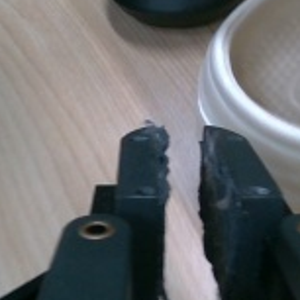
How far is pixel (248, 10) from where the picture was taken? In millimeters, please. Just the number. 140
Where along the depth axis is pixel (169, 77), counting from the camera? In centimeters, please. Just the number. 21.7
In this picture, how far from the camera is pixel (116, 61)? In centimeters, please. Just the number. 22.8
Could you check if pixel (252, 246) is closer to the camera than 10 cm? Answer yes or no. yes
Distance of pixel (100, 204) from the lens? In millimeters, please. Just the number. 86
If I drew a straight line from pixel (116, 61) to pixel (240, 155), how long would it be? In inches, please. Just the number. 6.0
